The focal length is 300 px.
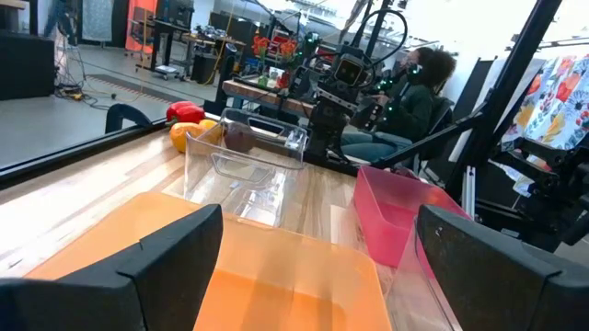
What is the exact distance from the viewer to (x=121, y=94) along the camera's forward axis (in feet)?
12.93

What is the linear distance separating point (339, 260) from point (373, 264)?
37 mm

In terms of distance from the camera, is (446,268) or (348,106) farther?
(348,106)

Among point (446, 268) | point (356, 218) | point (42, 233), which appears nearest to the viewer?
point (446, 268)

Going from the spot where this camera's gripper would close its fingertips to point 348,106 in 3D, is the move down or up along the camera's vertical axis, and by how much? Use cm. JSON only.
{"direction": "up", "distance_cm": 14.2}

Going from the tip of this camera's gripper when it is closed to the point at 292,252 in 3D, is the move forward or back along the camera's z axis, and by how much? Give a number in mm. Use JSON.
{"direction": "forward", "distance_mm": 215}

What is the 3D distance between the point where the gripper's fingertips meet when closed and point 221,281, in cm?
25.0

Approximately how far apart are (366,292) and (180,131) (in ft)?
1.52

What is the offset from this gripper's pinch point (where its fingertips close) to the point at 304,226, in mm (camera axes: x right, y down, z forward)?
(2, 73, 361)

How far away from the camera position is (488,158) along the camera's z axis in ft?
2.43

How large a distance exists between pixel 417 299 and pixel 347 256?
0.467 ft

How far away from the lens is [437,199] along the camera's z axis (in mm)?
643

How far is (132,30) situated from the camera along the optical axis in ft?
16.90

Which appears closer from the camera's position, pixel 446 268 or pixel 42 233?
pixel 446 268

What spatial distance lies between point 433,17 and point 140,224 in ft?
15.27

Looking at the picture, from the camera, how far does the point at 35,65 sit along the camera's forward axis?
9.800 ft

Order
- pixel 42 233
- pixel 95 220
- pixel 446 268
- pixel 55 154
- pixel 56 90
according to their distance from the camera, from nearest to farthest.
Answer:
1. pixel 446 268
2. pixel 42 233
3. pixel 95 220
4. pixel 55 154
5. pixel 56 90

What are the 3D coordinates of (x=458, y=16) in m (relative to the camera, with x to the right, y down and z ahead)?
(2.107, -1.977, 3.828)

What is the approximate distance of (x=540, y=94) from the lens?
9.606 ft

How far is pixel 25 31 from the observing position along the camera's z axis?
122.43 inches

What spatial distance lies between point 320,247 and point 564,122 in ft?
10.26

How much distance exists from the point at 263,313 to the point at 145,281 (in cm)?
26.4

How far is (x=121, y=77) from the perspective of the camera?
15.452 ft

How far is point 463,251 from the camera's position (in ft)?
0.27

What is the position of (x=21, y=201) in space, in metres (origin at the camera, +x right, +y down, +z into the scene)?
(-0.320, 0.039, 0.343)

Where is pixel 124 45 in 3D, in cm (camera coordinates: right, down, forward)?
(-307.0, -219.6, 527.7)

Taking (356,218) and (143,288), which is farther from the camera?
(356,218)
